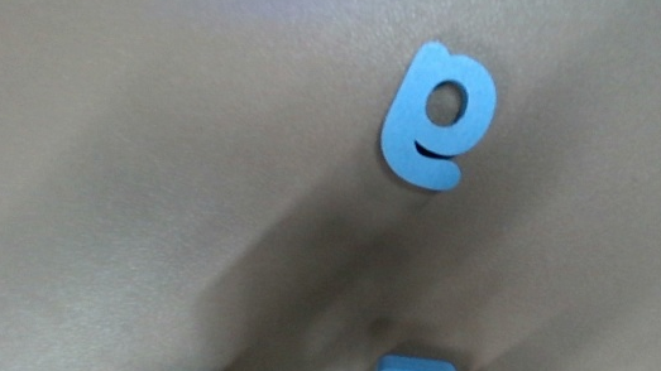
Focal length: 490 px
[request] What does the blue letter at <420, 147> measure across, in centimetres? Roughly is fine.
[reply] 2 centimetres
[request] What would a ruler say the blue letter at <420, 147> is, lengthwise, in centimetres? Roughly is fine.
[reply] 3 centimetres
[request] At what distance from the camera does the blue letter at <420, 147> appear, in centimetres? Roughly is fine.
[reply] 13 centimetres
